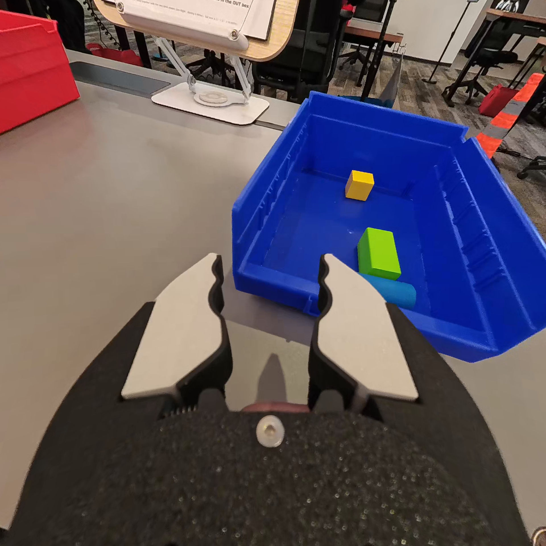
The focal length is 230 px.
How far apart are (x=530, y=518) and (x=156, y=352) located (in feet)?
0.847

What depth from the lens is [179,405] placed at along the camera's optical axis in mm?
63

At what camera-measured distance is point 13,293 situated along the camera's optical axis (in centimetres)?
20.2

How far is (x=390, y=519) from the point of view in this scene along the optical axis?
0.038 meters

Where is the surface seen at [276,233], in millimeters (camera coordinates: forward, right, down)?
(282, 5, -49)

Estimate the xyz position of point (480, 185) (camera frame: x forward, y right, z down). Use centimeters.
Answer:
(23.5, 21.3, -9.0)

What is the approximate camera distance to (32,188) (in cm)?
28.4

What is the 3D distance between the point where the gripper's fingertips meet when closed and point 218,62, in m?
3.325

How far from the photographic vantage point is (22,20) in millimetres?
378

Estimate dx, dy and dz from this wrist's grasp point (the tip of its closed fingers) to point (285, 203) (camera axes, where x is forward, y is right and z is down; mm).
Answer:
(158, 17, -82)

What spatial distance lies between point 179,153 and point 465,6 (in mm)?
6292

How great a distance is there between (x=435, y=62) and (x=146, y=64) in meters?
5.500

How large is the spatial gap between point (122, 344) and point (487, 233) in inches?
10.98

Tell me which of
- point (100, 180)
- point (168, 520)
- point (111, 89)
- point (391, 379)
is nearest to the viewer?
point (168, 520)

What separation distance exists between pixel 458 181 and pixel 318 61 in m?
1.638

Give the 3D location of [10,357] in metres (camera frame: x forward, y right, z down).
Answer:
(0.172, -0.197, 0.064)

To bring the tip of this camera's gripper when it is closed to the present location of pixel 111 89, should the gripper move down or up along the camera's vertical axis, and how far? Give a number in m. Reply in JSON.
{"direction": "up", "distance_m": 0.389}

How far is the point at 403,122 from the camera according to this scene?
1.018 feet

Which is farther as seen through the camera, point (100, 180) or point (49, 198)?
point (100, 180)

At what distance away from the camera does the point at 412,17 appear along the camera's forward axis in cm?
403.9

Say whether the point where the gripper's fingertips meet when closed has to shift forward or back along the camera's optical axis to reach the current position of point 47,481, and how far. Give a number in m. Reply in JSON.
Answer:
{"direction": "back", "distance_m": 0.098}

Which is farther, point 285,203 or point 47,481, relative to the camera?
point 285,203

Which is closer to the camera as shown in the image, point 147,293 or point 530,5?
point 147,293

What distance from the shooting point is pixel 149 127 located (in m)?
0.415

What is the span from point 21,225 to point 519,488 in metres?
0.494

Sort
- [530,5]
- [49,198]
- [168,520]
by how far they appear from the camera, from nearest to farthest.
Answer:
1. [168,520]
2. [49,198]
3. [530,5]

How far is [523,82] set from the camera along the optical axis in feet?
11.702
